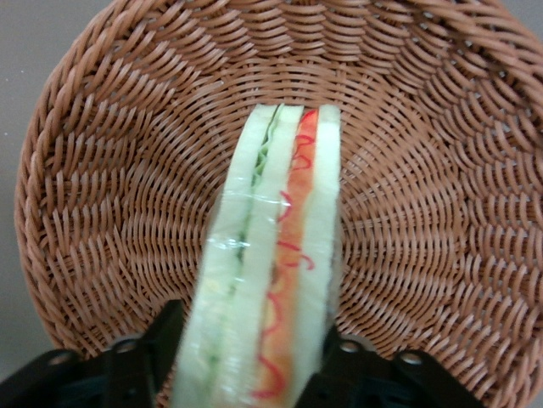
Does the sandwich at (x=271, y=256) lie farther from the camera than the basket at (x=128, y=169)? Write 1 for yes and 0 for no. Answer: 0
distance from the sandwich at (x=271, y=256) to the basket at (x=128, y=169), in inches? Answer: Close to 5.1 inches.
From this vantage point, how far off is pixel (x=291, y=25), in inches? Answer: The camera is 6.5 inches from pixel (x=291, y=25).
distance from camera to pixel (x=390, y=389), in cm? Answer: Depth: 10.0 centimeters.
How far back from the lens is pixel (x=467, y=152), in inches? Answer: Its depth is about 7.1 inches.
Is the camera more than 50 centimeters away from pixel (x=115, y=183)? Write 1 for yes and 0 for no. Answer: 0
